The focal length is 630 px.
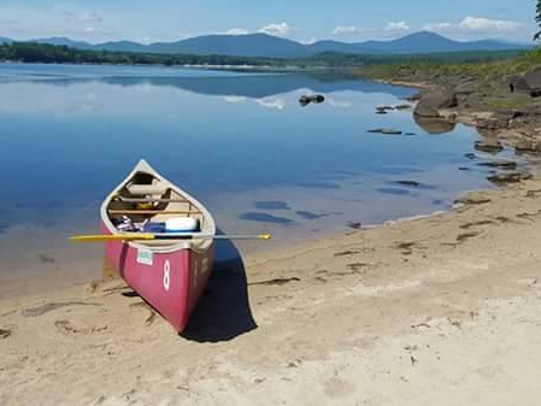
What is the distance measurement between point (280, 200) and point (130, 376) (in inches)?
396

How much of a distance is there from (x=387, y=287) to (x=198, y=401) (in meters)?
4.01

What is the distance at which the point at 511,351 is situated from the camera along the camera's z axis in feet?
21.1

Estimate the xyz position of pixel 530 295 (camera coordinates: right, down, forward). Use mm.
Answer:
(3139, 1124, 7996)

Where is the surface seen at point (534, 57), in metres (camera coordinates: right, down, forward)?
(24.02, -13.38, 59.97)

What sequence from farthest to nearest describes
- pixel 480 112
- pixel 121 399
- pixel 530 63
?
1. pixel 530 63
2. pixel 480 112
3. pixel 121 399

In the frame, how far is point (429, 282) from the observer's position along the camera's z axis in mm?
8919

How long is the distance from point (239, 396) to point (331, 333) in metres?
1.80

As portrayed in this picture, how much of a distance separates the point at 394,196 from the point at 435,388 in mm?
11124

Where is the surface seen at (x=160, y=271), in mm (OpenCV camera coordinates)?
(-1326, 830, 7502)

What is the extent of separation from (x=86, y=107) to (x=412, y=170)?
25.9 m

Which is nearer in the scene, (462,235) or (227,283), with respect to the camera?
(227,283)

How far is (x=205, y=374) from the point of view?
239 inches

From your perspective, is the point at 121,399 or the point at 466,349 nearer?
the point at 121,399

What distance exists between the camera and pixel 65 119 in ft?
107

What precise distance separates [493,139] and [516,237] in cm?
1736

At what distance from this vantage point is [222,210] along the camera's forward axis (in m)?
14.5

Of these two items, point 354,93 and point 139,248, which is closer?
point 139,248

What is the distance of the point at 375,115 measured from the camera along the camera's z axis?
41.5 m

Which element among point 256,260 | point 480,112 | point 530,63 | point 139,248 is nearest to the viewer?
point 139,248

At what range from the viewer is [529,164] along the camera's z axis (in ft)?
67.2

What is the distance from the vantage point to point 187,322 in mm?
7248

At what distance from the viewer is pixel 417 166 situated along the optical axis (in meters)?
21.5
